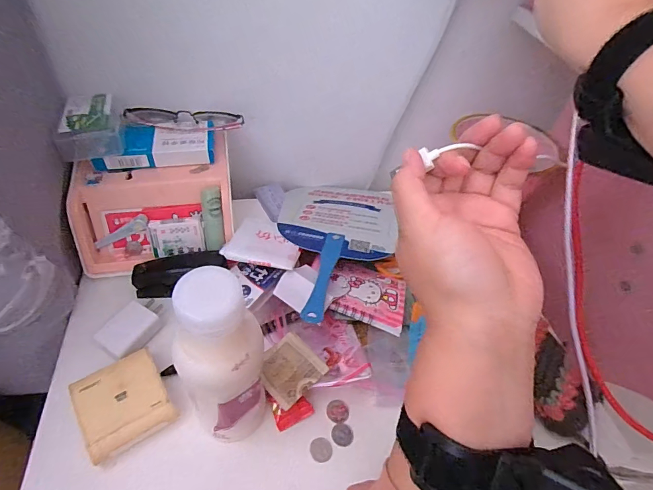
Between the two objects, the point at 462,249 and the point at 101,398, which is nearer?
the point at 462,249

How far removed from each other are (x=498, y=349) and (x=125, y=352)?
1.020ft

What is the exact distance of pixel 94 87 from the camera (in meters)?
0.43

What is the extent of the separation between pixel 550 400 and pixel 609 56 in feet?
0.86

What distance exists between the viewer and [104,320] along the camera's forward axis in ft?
1.21

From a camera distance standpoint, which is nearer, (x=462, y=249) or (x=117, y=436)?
(x=462, y=249)

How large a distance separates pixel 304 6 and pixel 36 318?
0.44 m

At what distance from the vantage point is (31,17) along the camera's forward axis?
37.3cm

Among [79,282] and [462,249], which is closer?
[462,249]

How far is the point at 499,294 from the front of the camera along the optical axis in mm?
211

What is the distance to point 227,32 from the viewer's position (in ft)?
1.61

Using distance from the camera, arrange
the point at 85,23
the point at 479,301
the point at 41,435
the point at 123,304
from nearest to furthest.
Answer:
the point at 479,301
the point at 41,435
the point at 123,304
the point at 85,23

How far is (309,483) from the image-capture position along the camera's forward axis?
0.31 meters

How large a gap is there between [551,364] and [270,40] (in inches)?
18.43

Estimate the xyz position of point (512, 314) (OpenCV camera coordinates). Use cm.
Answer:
(9.6, 3.7, 21.3)

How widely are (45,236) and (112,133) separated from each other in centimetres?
12.8

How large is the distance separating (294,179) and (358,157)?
97 mm

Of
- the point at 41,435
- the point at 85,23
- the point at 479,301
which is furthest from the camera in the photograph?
the point at 85,23

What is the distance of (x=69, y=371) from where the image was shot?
345mm

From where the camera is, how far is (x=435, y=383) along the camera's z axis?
22.2 centimetres

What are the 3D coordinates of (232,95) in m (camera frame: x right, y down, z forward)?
(-0.127, -0.200, 0.510)

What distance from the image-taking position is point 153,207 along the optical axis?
423mm

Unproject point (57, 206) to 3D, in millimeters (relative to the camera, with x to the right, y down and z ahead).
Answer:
(-272, -39, 368)
